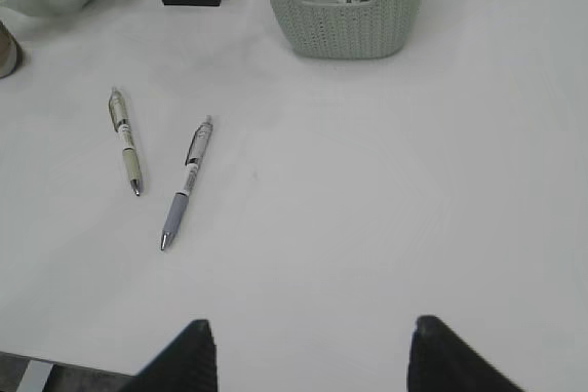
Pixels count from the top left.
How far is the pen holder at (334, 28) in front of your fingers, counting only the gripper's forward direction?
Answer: 412 mm
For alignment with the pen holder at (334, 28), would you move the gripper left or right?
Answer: right
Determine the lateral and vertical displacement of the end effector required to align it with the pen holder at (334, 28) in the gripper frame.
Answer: 32 mm to the right, 47 mm up
